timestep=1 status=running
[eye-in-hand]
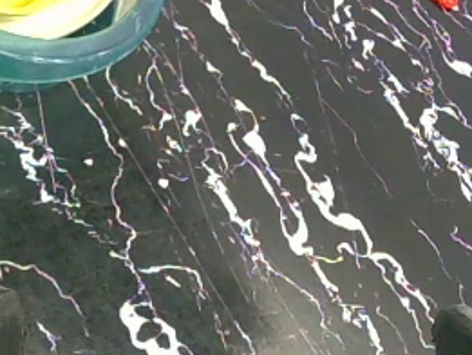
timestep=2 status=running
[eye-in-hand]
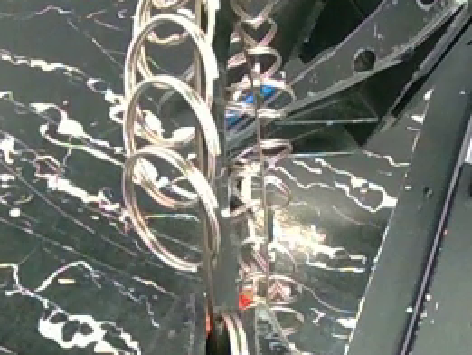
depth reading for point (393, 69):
0.272 metres
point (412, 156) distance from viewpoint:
0.571 metres
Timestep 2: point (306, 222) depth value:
0.530 metres
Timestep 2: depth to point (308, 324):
0.493 metres
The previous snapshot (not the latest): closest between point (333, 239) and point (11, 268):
point (11, 268)
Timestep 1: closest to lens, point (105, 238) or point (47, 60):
point (47, 60)
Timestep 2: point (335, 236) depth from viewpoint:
0.528 metres
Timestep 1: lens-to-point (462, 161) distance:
0.585 metres
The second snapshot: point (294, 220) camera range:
0.530 metres
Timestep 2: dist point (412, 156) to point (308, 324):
0.171 metres
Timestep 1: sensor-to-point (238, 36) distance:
0.532 metres
